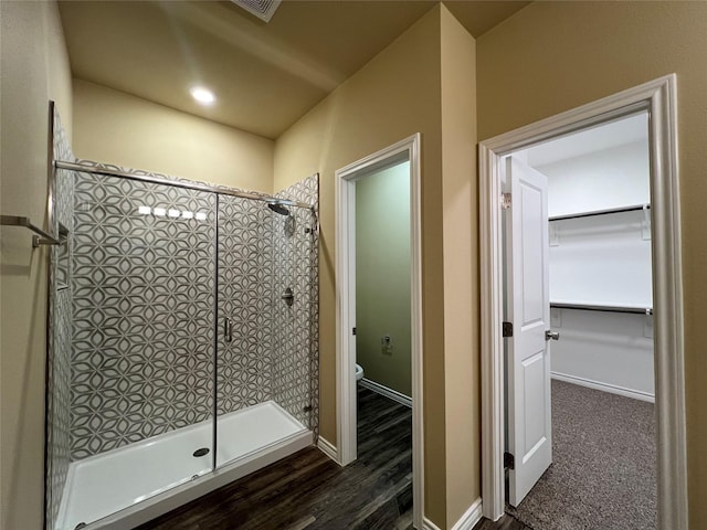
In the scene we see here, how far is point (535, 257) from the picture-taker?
1.83 m

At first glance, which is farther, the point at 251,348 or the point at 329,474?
the point at 251,348

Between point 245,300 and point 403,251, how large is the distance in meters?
1.66

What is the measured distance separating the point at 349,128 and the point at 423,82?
2.06 ft

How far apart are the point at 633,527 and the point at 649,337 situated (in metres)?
2.34

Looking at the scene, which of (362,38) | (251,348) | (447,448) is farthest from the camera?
(251,348)

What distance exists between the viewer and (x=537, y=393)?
1.81 metres

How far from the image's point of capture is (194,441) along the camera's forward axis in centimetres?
225

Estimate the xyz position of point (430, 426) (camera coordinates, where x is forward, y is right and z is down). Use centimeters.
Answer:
(144, 40, 83)

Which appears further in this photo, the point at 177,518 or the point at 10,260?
the point at 177,518

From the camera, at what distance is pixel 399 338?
2.94 m

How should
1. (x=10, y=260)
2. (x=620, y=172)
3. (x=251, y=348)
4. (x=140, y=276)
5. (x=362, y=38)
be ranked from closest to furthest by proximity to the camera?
1. (x=10, y=260)
2. (x=362, y=38)
3. (x=140, y=276)
4. (x=251, y=348)
5. (x=620, y=172)

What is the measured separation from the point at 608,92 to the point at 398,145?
0.92m

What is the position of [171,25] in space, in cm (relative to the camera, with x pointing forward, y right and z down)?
(154, -101, -132)

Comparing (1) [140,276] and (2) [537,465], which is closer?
(2) [537,465]

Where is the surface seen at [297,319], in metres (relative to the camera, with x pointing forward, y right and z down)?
(2.46, -0.49, 0.48)

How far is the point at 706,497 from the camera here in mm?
965

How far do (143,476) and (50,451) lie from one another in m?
0.74

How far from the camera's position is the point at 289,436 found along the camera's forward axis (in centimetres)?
216

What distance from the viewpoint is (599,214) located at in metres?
3.29

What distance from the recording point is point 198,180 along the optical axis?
2521 mm

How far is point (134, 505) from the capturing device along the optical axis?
61.6 inches

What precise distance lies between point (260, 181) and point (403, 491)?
2.85 metres
